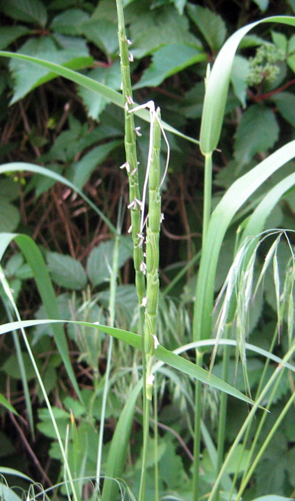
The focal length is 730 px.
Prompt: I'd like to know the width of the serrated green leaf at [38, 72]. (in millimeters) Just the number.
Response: 35

